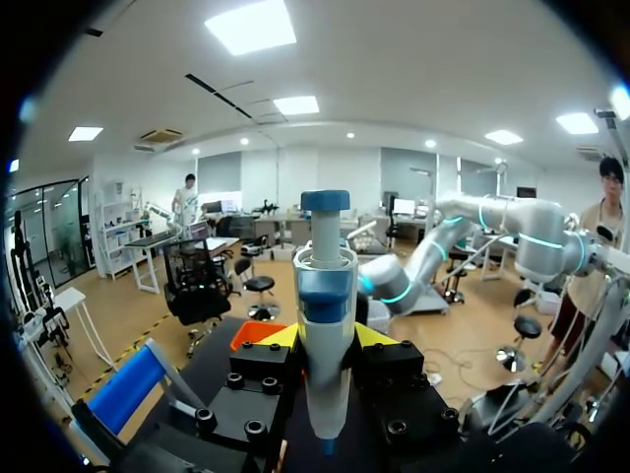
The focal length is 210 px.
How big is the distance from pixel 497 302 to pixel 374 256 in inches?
85.40

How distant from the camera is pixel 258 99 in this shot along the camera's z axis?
2233 millimetres

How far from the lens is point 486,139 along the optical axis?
9.423ft

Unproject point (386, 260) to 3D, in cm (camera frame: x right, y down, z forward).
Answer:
(16.3, 3.8, 54.4)

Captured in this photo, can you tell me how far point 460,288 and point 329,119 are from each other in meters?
3.556

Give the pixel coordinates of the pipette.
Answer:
(325,326)

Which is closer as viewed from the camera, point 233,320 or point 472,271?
point 233,320

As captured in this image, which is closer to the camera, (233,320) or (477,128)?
(233,320)

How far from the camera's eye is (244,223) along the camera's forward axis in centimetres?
474.1

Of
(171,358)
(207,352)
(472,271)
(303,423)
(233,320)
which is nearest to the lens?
(303,423)

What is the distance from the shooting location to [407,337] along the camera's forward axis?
1763mm

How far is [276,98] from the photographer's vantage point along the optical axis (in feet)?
7.483

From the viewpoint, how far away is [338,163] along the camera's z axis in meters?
4.902

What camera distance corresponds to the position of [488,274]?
300.3cm

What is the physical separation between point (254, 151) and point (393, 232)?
4078 millimetres

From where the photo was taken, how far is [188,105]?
189.9 centimetres

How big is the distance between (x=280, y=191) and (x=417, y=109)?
3763mm

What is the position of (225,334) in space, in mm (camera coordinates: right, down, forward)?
(-390, 344, 703)
